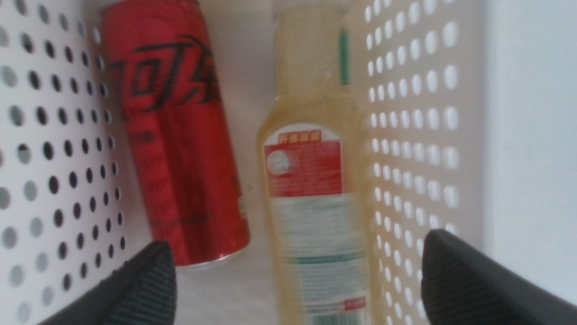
> To slide the white perforated dustbin toward the centre of the photo, which side of it should you push on, right or left?
right
> Setting something down next to the yellow tea bottle at 315,181 but not between the yellow tea bottle at 315,181 and the white perforated dustbin, which side of the yellow tea bottle at 315,181 should it go, right or left?
left
